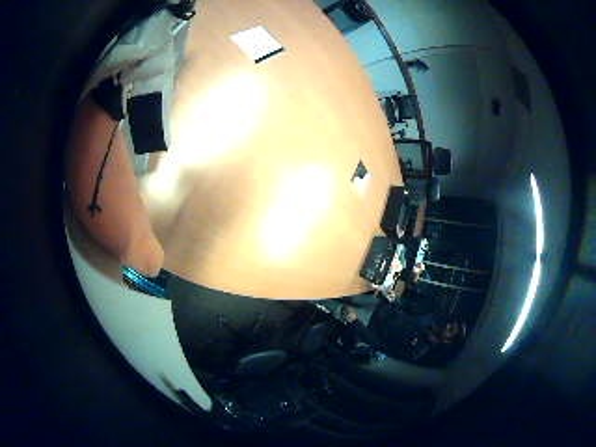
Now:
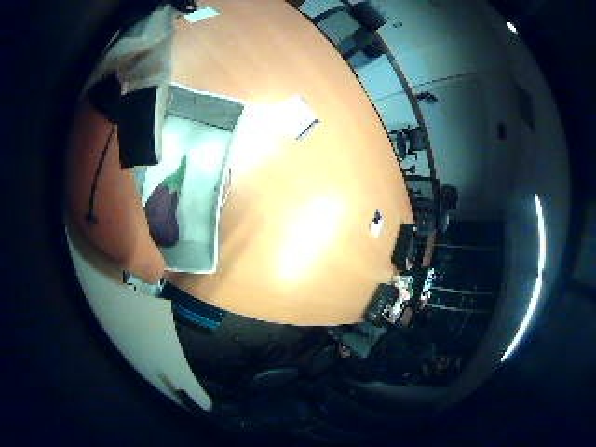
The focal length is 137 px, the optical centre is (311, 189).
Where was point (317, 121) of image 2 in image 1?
[282, 50]
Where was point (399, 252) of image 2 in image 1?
[389, 218]
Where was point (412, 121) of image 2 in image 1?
[402, 88]
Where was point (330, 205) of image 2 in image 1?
[297, 139]
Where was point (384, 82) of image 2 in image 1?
[372, 48]
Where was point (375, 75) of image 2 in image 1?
[362, 39]
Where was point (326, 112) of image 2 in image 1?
[295, 45]
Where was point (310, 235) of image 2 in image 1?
[268, 172]
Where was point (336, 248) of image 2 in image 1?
[308, 196]
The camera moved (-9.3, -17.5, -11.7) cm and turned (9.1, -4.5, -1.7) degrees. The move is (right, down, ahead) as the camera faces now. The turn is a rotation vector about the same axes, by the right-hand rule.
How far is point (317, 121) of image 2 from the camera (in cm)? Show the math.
In image 1: (282, 50)
Lens distortion: too large to triangulate
Depth by eye ~ 57.6 cm
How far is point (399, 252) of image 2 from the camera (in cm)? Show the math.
In image 1: (389, 218)
Lens distortion: too large to triangulate
Depth by eye ~ 99.2 cm
